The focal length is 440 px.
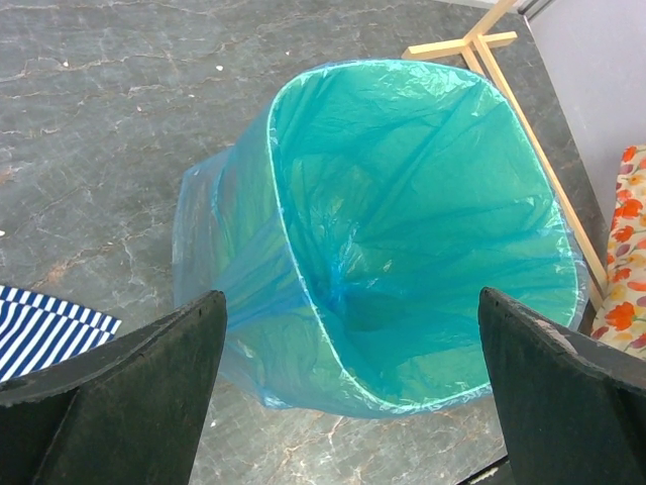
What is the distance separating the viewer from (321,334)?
0.217 m

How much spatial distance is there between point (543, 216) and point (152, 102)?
0.415 metres

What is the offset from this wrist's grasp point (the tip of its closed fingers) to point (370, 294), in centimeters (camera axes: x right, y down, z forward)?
(4.0, 3.5, 29.9)

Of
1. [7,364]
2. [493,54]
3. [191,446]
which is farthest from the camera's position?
[493,54]

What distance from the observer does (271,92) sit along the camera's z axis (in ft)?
1.816

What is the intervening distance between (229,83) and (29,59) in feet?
0.646

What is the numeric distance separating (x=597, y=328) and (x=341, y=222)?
0.483 m

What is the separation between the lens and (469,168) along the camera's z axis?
352 mm

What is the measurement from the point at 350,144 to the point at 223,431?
0.296 m

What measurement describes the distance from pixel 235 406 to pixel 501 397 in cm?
36.4

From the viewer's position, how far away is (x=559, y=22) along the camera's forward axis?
812mm

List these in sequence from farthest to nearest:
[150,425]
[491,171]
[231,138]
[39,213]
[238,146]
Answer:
[231,138], [39,213], [491,171], [238,146], [150,425]

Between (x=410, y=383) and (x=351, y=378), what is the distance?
0.042 m

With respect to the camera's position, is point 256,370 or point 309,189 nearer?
point 256,370

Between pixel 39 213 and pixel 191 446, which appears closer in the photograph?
pixel 191 446

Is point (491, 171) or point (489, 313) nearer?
point (489, 313)

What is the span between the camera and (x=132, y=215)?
45.1 centimetres

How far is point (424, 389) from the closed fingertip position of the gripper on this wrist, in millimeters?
114

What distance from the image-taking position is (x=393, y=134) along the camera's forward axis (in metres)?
0.353

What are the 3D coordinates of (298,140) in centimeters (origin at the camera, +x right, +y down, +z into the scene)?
(-1.8, -7.8, 33.9)

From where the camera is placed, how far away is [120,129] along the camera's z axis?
1.542 ft

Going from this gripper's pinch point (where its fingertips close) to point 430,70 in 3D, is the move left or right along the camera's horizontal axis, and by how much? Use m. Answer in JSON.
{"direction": "right", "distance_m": 0.065}

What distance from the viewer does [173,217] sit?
466 millimetres

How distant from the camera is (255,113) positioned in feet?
1.760

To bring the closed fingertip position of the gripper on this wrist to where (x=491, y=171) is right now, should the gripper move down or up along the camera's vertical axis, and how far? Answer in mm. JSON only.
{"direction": "up", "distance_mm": 76}

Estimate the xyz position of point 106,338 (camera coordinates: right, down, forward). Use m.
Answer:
(-0.194, 0.087, 0.406)

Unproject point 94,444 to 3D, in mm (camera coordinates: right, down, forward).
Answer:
(-39, 34, 76)
